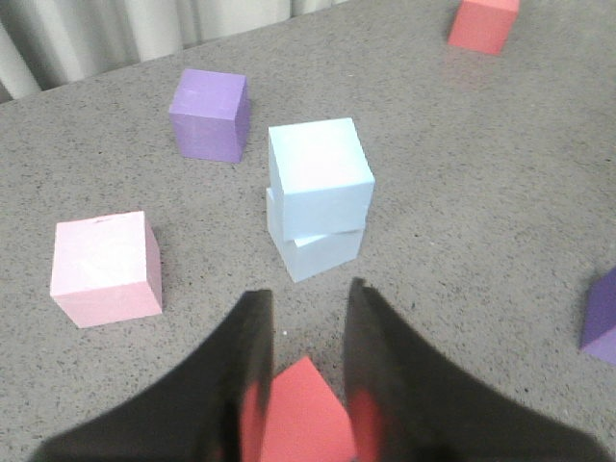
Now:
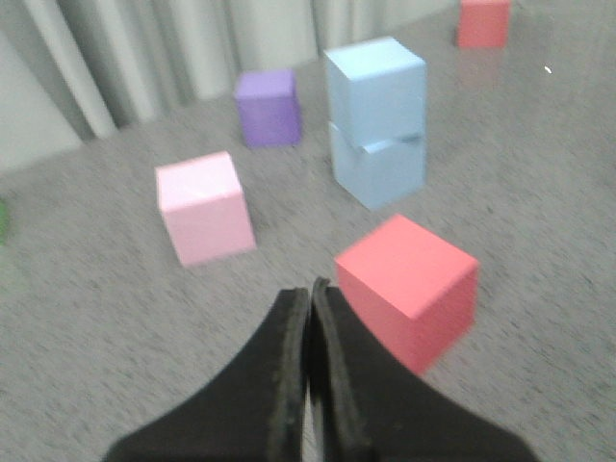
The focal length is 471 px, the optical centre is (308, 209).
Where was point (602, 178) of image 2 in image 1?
[537, 288]
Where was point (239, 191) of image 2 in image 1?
[142, 279]
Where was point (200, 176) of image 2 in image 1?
[103, 243]
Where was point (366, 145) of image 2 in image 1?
[296, 238]
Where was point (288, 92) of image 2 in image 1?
[231, 114]
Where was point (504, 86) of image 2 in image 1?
[480, 121]
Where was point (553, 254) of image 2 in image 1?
hidden
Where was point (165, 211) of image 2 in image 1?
[54, 294]
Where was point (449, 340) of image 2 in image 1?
out of view
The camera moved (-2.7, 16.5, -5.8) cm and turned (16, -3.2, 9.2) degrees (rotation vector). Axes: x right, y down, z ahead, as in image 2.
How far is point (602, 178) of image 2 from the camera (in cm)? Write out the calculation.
Same point in image 1: (537, 288)
Lens distortion: small
Without the rotation = (537, 288) rotated by (-16, 3.2, -9.2) degrees = (613, 392)
Parallax in y = 392 - 178 = 214 px
Pixels from centre = 392 - 209 = 183 px
Depth = (focal length · move down - pixels from centre · move ahead) / parallax = (471 · 16.5 - 183 · (-5.8)) / 214 = (7771.5 - (-1061.4)) / 214 = 8832.9 / 214 = 41.3 cm
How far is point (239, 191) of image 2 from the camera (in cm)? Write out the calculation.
Same point in image 1: (142, 279)
Lens distortion: small
Without the rotation = (142, 279) rotated by (-16, 3.2, -9.2) degrees = (182, 447)
Parallax in y = 447 - 191 = 256 px
Pixels from centre = 447 - 209 = 238 px
Depth = (focal length · move down - pixels from centre · move ahead) / parallax = (471 · 16.5 - 238 · (-5.8)) / 256 = (7771.5 - (-1380.4)) / 256 = 9151.9 / 256 = 35.7 cm
